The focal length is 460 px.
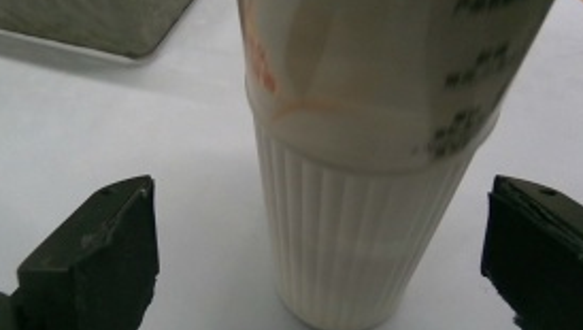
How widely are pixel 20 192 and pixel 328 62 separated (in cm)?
20.1

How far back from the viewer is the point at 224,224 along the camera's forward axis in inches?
8.35

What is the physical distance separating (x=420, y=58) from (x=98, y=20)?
0.225m

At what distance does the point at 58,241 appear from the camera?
7.1cm

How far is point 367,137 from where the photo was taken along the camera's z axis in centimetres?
9.6

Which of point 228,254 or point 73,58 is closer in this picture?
point 228,254

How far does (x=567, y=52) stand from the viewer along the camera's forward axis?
270mm

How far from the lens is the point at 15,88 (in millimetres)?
266

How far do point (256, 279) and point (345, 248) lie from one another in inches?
3.07

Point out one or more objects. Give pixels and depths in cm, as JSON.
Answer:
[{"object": "cream bottle", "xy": [373, 122], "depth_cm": 9.2}]

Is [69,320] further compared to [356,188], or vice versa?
[356,188]

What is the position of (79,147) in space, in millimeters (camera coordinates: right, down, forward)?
(-111, -9, 240)

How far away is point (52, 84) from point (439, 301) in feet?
0.784

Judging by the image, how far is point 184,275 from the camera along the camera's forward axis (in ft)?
0.650

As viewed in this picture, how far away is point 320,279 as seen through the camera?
0.147 meters

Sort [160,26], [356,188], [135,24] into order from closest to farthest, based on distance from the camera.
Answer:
1. [356,188]
2. [135,24]
3. [160,26]

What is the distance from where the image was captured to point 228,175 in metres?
0.227

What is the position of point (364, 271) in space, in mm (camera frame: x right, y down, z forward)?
(22, 32, 139)
